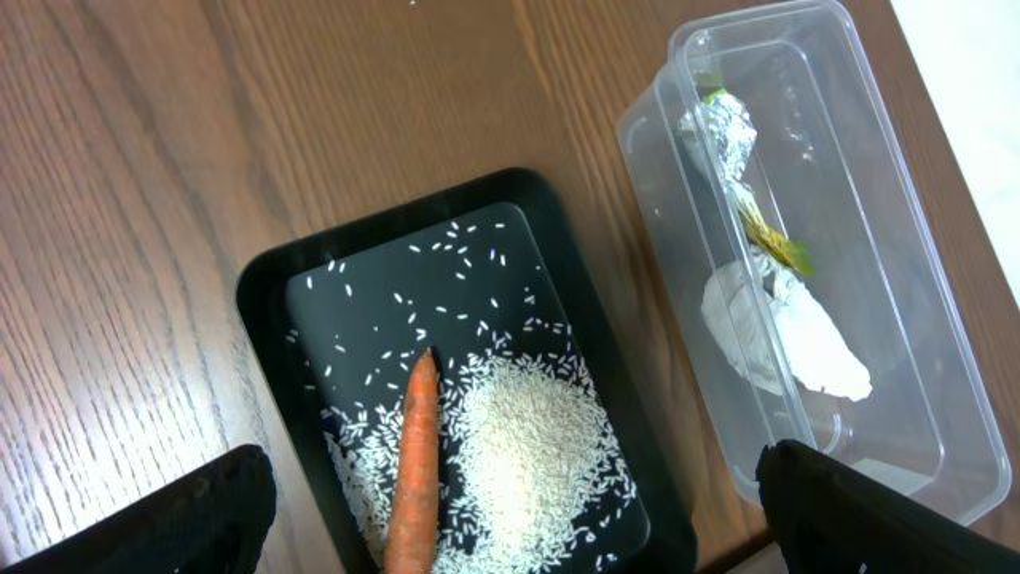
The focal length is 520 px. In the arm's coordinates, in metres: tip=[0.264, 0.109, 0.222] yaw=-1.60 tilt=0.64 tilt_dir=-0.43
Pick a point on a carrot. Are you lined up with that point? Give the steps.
Carrot: pixel (416, 472)
Spot straight below the gripper: (407, 387)
Gap right in the image ≈ 0.006 m
Gap up in the image ≈ -0.047 m
Image right, in the arm's axes = (cos(yaw), sin(yaw)) = (cos(-1.60), sin(-1.60)) = (-0.029, -1.000)
Image up, in the arm's axes = (-sin(yaw), cos(yaw)) = (1.000, -0.029)
Move = gap right * image right + gap up * image up = 0.006 * (-0.029, -1.000) + (-0.047) * (1.000, -0.029) = (-0.047, -0.005) m
Goal = tip + move = (0.264, 0.109) + (-0.047, -0.005) = (0.217, 0.104) m
Distance to move = sqrt((-0.047)^2 + (-0.005)^2) = 0.047 m
Lined up (within 0.02 m)? 0.047 >= 0.02, so no
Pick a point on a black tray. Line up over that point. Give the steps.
Black tray: pixel (507, 198)
Spot straight below the gripper: (407, 387)
Gap right in the image ≈ 0.061 m
Gap up in the image ≈ 0.119 m
Image right, in the arm's axes = (cos(yaw), sin(yaw)) = (cos(-1.60), sin(-1.60)) = (-0.029, -1.000)
Image up, in the arm's axes = (-sin(yaw), cos(yaw)) = (1.000, -0.029)
Move = gap right * image right + gap up * image up = 0.061 * (-0.029, -1.000) + 0.119 * (1.000, -0.029) = (0.117, -0.064) m
Goal = tip + move = (0.264, 0.109) + (0.117, -0.064) = (0.381, 0.045) m
Distance to move = sqrt(0.117^2 + (-0.064)^2) = 0.133 m
Lined up to begin with (within 0.02 m)? 0.133 >= 0.02, so no
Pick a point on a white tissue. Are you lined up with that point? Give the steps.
White tissue: pixel (826, 367)
Spot straight below the gripper: (407, 387)
Gap right in the image ≈ 0.272 m
Gap up in the image ≈ 0.012 m
Image right, in the arm's axes = (cos(yaw), sin(yaw)) = (cos(-1.60), sin(-1.60)) = (-0.029, -1.000)
Image up, in the arm's axes = (-sin(yaw), cos(yaw)) = (1.000, -0.029)
Move = gap right * image right + gap up * image up = 0.272 * (-0.029, -1.000) + 0.012 * (1.000, -0.029) = (0.004, -0.272) m
Goal = tip + move = (0.264, 0.109) + (0.004, -0.272) = (0.268, -0.163) m
Distance to move = sqrt(0.004^2 + (-0.272)^2) = 0.272 m
Lined up (within 0.02 m)? 0.272 >= 0.02, so no
